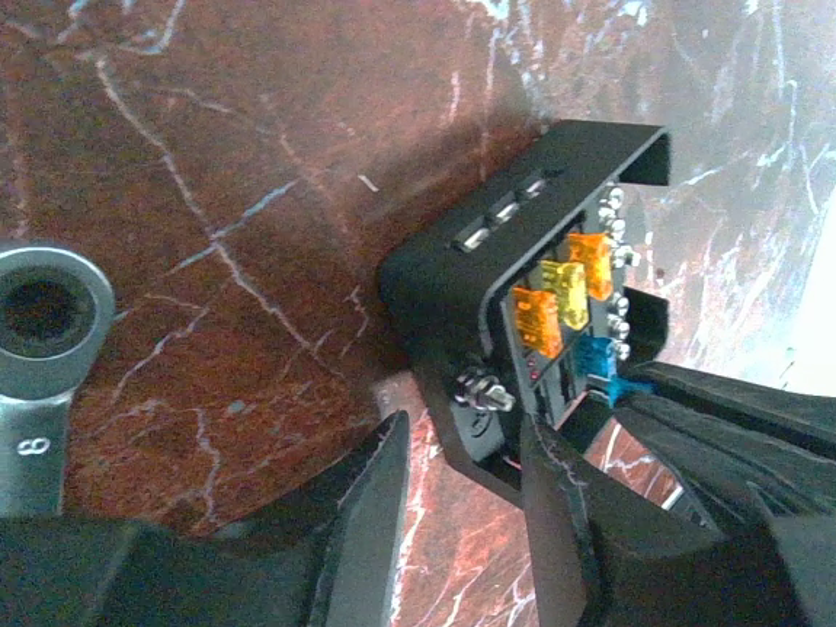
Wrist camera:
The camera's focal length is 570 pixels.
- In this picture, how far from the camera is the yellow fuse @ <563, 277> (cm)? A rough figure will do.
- 14 cm.
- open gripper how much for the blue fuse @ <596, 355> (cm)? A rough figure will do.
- 1 cm.
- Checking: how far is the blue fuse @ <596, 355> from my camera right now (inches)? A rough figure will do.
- 7 in.
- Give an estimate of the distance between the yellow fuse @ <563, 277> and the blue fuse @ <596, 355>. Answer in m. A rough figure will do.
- 0.04 m.
